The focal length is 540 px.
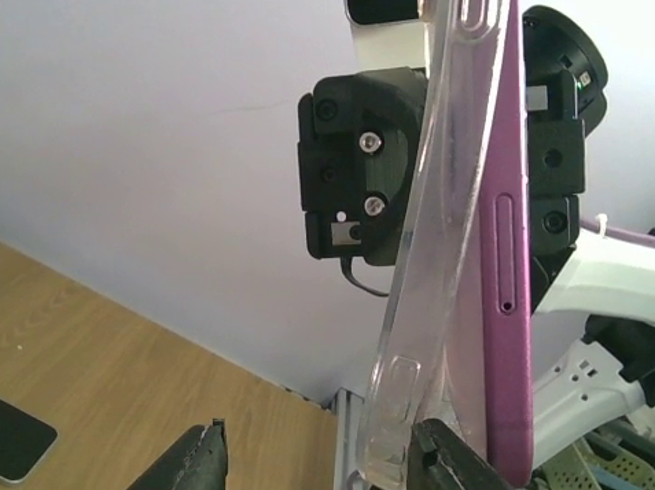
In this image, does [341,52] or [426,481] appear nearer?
[426,481]

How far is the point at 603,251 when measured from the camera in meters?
0.37

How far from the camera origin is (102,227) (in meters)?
0.75

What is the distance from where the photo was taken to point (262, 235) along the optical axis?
0.75 meters

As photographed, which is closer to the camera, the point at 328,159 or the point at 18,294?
the point at 328,159

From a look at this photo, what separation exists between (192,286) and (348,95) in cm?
62.6

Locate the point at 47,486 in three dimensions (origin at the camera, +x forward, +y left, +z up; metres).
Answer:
(0.451, 0.244, -0.210)

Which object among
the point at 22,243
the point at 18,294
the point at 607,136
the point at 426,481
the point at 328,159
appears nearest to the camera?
the point at 426,481

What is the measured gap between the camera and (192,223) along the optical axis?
0.74 meters

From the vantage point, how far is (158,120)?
2.297 feet

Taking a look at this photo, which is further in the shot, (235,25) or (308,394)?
(308,394)

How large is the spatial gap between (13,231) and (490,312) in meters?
0.83

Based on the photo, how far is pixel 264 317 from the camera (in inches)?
30.99

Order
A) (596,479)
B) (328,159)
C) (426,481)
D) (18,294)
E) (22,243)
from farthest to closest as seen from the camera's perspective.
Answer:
(596,479)
(22,243)
(18,294)
(328,159)
(426,481)

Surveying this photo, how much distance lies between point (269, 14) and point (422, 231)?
629 millimetres

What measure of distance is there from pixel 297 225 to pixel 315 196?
53.3cm

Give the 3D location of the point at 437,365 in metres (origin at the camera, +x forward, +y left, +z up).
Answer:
(0.095, -0.019, -0.021)

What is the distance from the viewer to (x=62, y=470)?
47.2cm

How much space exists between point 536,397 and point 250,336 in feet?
1.43

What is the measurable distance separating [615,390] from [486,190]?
445mm

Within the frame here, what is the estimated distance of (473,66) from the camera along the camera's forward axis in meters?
0.09

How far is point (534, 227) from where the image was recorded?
19.1 centimetres

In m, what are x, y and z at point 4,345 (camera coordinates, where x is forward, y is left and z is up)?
(0.559, 0.346, -0.107)
